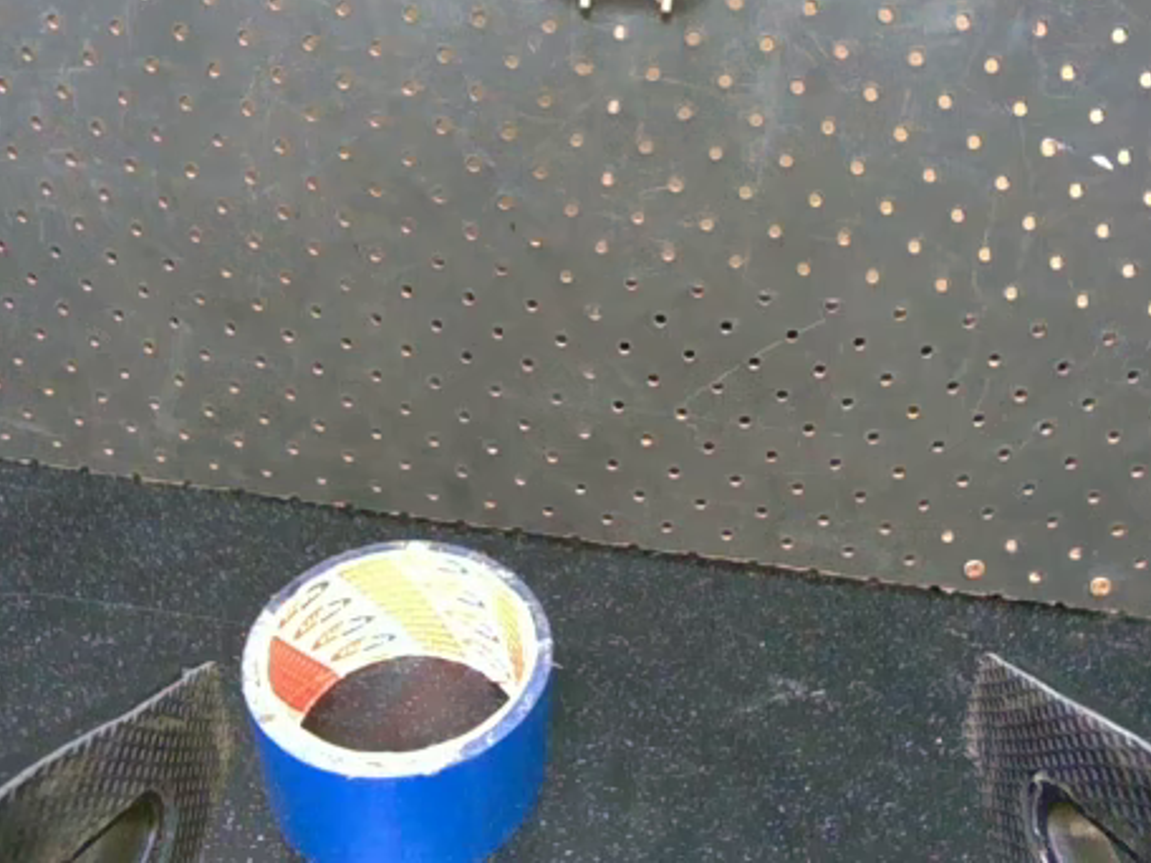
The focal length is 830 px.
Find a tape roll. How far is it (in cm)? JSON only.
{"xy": [397, 601], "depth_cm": 29.3}
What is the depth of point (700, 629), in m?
0.324
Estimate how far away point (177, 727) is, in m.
0.085
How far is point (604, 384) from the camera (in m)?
0.337
